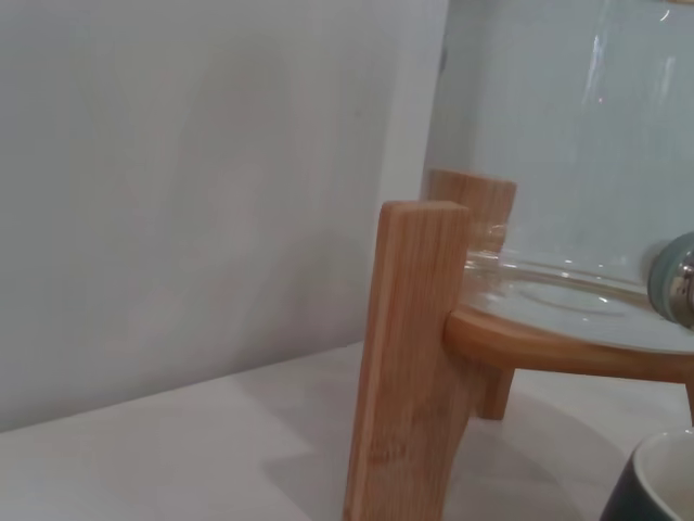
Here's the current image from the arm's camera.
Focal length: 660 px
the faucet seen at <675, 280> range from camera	22.5cm.
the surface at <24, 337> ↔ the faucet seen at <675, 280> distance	29.5cm.
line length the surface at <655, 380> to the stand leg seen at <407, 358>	8.8cm.
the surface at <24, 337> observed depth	33.6cm.
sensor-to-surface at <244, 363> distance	44.0cm.
